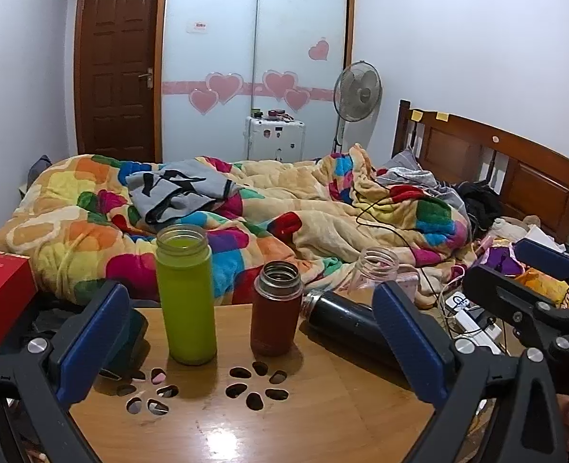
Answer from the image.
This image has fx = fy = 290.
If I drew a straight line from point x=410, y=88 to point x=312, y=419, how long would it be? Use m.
About 1.889 metres.
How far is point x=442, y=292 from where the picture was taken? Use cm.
Approximately 81.2 centimetres.
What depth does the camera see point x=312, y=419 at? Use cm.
It's roughly 29.6 centimetres from the lens.
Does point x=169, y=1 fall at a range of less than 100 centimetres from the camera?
No
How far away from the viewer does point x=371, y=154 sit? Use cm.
Roughly 213.4 centimetres.
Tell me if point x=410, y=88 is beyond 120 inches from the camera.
No
